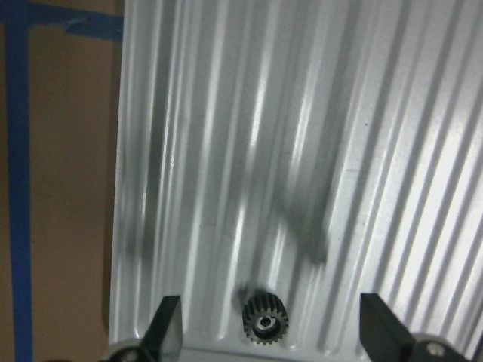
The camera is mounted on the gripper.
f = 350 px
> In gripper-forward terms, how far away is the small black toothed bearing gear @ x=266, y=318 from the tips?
1 cm.
